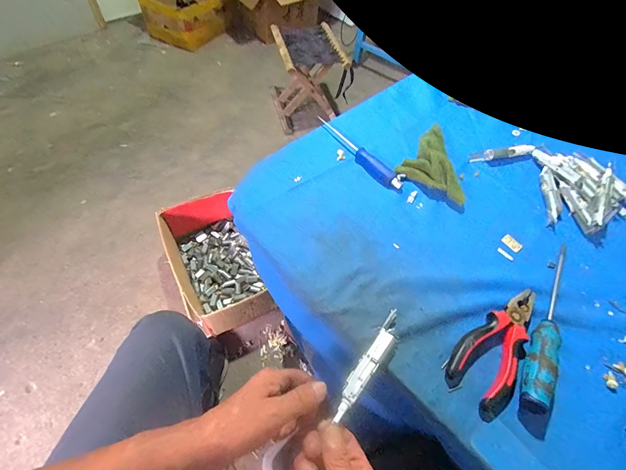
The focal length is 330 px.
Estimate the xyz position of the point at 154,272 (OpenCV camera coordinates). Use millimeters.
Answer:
(-511, 120, 1054)

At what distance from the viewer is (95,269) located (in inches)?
41.43

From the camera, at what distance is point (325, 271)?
0.412 metres

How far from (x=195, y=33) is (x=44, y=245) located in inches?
51.31

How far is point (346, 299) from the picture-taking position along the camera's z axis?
1.279ft

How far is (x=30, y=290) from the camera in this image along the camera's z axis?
98.9cm

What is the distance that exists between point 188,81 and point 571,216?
160.7cm

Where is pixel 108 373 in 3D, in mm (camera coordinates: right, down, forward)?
(-286, 194, 457)

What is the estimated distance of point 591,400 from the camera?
1.158ft

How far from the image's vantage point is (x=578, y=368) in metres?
0.370

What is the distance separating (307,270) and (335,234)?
68 mm

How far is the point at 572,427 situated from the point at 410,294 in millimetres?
204

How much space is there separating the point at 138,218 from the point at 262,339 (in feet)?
2.092

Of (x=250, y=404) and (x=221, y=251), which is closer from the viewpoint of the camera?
(x=250, y=404)

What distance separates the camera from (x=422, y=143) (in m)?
0.523

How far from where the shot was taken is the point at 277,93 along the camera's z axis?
1.602 metres

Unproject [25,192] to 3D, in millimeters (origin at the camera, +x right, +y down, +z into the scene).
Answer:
(-1063, -157, 1210)

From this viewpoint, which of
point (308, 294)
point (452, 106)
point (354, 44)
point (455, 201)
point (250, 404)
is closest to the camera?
point (250, 404)

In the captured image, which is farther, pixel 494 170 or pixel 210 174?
pixel 210 174

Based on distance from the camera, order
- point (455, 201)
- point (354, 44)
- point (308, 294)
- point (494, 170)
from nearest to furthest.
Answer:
point (308, 294), point (455, 201), point (494, 170), point (354, 44)

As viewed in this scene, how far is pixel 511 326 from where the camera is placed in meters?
0.376

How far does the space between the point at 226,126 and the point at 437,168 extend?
1308 mm

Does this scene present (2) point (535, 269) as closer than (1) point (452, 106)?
Yes
